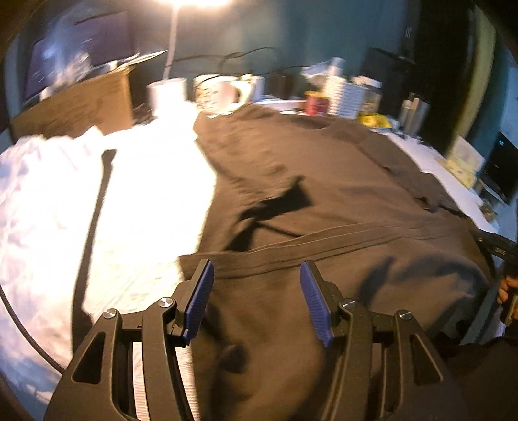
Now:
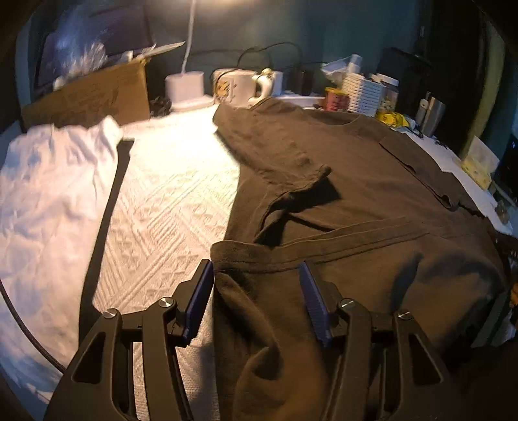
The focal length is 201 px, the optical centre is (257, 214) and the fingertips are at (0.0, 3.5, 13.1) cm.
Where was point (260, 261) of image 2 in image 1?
[229, 267]
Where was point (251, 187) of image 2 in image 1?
[224, 196]
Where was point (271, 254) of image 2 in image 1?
[239, 260]
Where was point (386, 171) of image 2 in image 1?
[363, 175]
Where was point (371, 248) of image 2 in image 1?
[340, 253]
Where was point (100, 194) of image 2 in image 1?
[86, 204]
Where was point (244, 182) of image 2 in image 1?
[218, 190]
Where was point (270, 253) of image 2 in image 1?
[238, 259]
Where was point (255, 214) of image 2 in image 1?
[226, 222]
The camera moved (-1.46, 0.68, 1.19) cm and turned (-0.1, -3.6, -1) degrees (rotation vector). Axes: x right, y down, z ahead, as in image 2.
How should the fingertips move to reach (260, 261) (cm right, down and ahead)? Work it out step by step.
Match in image 1: (229, 267)
Lens distortion: small
Without the rotation = (229, 267) rotated by (0.1, 3.6, 1) degrees = (241, 266)
Shift in x = 241 - 260 = -19 px
Pixels from centre = 241 - 257 = -16 px
Depth = (focal length × move right - pixels from centre × move ahead) / shift = (201 × (-1.46) - (-16) × 1.19) / (-19) = (-293.46 - (-19.04)) / (-19) = -274.42 / (-19) = 14.4 cm
Right of the camera = (x - centre x) × depth / focal length = (260 - 257) × 14.4 / 201 = 0.2 cm
Down from the camera = (y - centre y) × depth / focal length = (261 - 214) × 14.4 / 201 = 3.4 cm
From the fingertips = (right, down, depth) - fingertips = (0.2, 3.4, 14.4) - (0.0, 3.5, 13.1) = (0.2, -0.1, 1.3) cm
If I closed now, would that point be between the fingertips? maybe
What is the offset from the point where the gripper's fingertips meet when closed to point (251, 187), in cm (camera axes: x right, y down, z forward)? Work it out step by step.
Match in image 1: (224, 196)
Lens distortion: small
Without the rotation = (224, 196) rotated by (0.1, 3.6, 1) degrees = (237, 195)
Shift in x = 237 - 251 = -14 px
Pixels from centre = 237 - 257 = -20 px
Depth = (focal length × move right - pixels from centre × move ahead) / shift = (201 × (-1.46) - (-20) × 1.19) / (-14) = (-293.46 - (-23.8)) / (-14) = -269.66 / (-14) = 19.3 cm
Right of the camera = (x - centre x) × depth / focal length = (251 - 257) × 19.3 / 201 = -0.6 cm
Down from the camera = (y - centre y) × depth / focal length = (187 - 214) × 19.3 / 201 = -2.6 cm
From the fingertips = (right, down, depth) - fingertips = (-0.6, -2.6, 19.3) - (0.0, 3.5, 13.1) = (-0.6, -6.1, 6.2) cm
If I closed now, would that point be between the fingertips? no
